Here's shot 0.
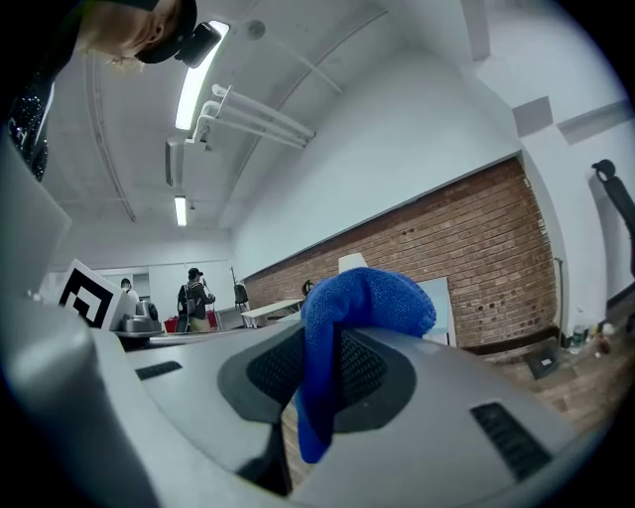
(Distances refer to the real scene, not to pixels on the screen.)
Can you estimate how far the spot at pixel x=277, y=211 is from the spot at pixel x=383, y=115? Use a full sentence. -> From the spot at pixel x=383, y=115 to the spot at pixel x=277, y=211 it is 1.97 meters.
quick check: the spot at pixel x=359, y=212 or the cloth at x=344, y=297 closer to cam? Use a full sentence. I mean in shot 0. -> Depth-wise, of the spot at pixel x=359, y=212 and the cloth at x=344, y=297, the nearer is the cloth at x=344, y=297.
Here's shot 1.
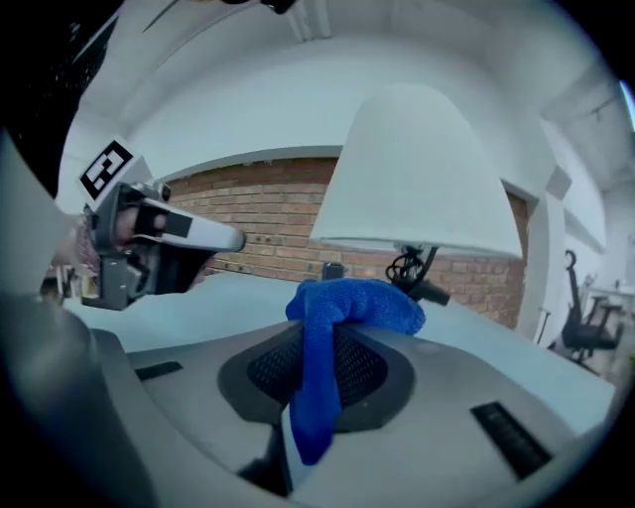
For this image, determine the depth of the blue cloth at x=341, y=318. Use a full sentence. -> The range from the camera to the blue cloth at x=341, y=318 is 0.09 meters.
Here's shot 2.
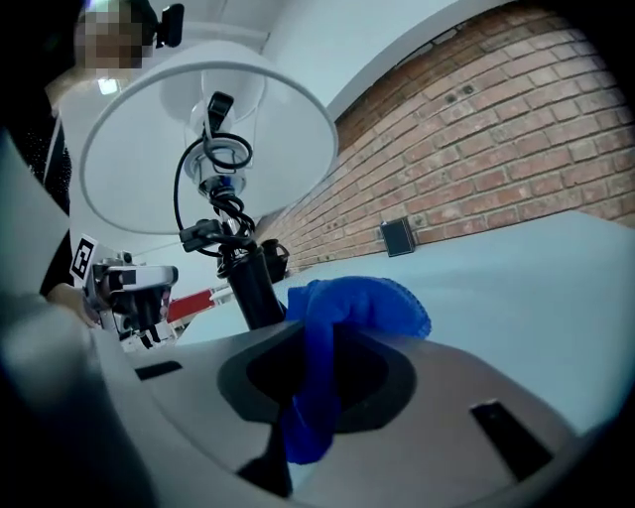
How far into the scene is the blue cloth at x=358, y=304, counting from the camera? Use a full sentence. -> The blue cloth at x=358, y=304 appears at a camera distance of 0.09 meters.
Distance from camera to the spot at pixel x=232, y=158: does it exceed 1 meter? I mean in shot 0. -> Yes
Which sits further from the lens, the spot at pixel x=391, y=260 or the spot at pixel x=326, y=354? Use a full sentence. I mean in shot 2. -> Of the two, the spot at pixel x=326, y=354 and the spot at pixel x=391, y=260, the farther is the spot at pixel x=391, y=260.
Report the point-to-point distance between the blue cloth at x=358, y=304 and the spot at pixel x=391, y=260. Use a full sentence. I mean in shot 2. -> The 3D distance between the blue cloth at x=358, y=304 and the spot at pixel x=391, y=260 comes to 0.44 meters.
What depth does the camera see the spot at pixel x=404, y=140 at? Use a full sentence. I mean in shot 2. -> The distance between the lens and the spot at pixel x=404, y=140 is 0.45 meters.
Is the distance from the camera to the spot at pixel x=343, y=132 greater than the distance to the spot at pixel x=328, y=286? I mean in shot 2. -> Yes
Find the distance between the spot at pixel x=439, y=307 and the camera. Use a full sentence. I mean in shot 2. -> The depth of the spot at pixel x=439, y=307 is 0.16 meters.
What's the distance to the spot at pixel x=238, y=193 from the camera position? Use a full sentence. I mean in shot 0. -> The spot at pixel x=238, y=193 lies at roughly 3.01 meters from the camera.
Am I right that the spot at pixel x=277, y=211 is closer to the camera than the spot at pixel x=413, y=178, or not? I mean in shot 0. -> No
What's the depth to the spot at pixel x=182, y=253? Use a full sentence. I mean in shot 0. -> Measured from the camera, the spot at pixel x=182, y=253 is 3.31 meters away.
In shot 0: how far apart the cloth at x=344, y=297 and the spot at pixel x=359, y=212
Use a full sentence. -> A string stretched from the cloth at x=344, y=297 to the spot at pixel x=359, y=212 would measure 1.39 meters.
